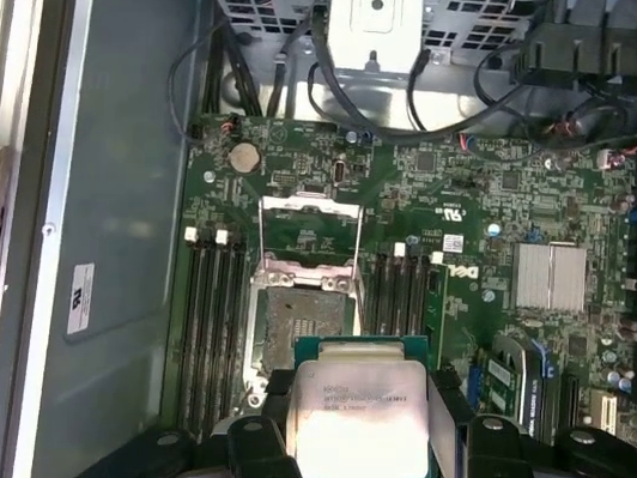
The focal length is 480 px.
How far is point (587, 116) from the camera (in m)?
0.324
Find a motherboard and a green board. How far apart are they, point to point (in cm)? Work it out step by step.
Motherboard: at (321, 229), depth ~ 32.1 cm
Green board: at (462, 210), depth ~ 32.0 cm
Offset in the image plane ~ 9.6 cm
Depth offset = 32.1 - 32.0 = 0.1 cm
Total distance = sqrt(offset in the image plane**2 + depth offset**2) = sqrt(9.6**2 + 0.1**2) = 9.6 cm
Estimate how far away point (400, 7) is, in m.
0.247
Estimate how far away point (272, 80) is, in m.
0.347
